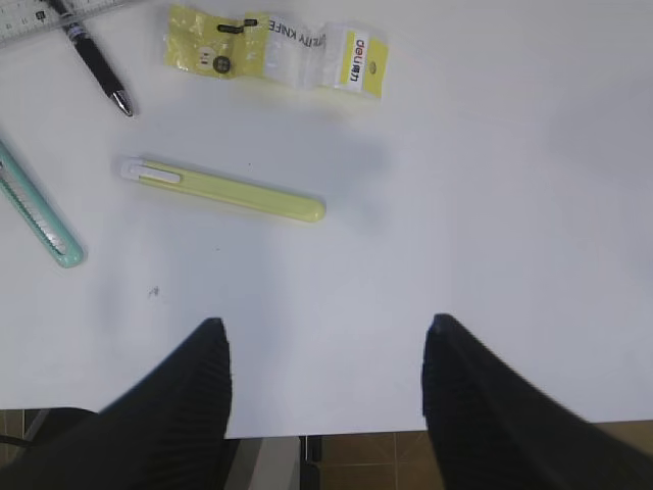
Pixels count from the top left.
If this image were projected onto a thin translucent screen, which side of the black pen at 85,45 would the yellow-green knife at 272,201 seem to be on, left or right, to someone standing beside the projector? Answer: Right.
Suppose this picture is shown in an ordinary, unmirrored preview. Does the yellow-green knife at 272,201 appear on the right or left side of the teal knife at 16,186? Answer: Right.
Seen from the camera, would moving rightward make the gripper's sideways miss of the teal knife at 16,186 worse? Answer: Yes.
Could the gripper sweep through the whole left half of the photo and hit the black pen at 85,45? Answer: Yes.
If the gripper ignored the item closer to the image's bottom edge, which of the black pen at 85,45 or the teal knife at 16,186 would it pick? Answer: The black pen.
